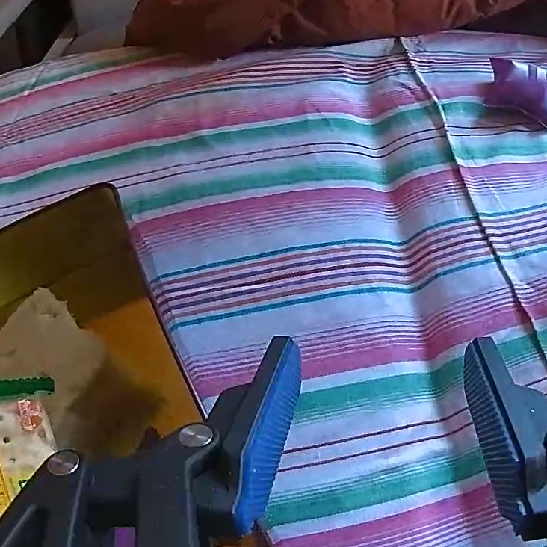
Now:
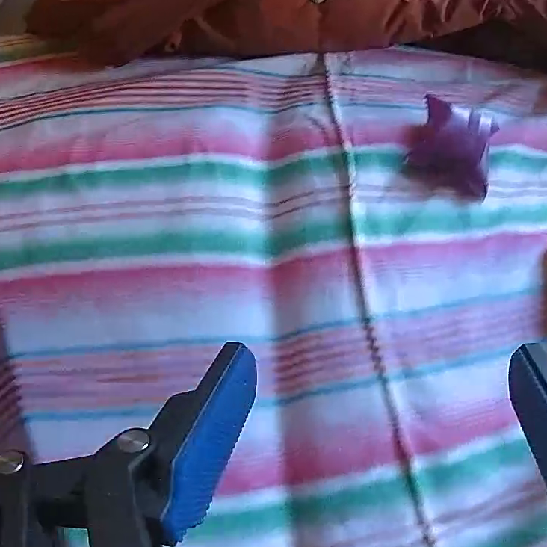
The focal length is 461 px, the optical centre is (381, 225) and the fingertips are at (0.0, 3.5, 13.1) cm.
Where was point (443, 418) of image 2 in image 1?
out of view
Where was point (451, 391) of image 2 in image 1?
out of view
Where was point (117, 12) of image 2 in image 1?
[226, 11]
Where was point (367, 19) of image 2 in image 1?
[430, 6]
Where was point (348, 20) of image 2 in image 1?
[415, 7]
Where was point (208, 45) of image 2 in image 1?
[301, 36]
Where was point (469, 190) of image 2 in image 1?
[538, 125]
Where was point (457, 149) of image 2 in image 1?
[522, 93]
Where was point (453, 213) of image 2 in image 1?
[529, 142]
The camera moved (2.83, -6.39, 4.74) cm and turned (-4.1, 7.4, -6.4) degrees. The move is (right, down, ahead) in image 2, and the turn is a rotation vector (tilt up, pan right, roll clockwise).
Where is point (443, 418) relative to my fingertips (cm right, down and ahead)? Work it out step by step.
Match in image 1: out of view, so can't triangulate
Estimated depth: about 19.9 cm
Right of the camera: about 2.9 cm
Down from the camera: about 8.9 cm
Offset = (right, down, depth) - fingertips = (2.9, 8.9, 19.9) - (0.0, 3.5, 13.1) = (2.9, 5.4, 6.8) cm
Between the fingers? no
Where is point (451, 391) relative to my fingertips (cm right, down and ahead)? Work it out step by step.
Match in image 1: out of view, so can't triangulate
Estimated depth: about 20.8 cm
Right of the camera: about 3.4 cm
Down from the camera: about 7.9 cm
Offset = (right, down, depth) - fingertips = (3.4, 7.9, 20.8) - (0.0, 3.5, 13.1) = (3.4, 4.4, 7.7) cm
Between the fingers? no
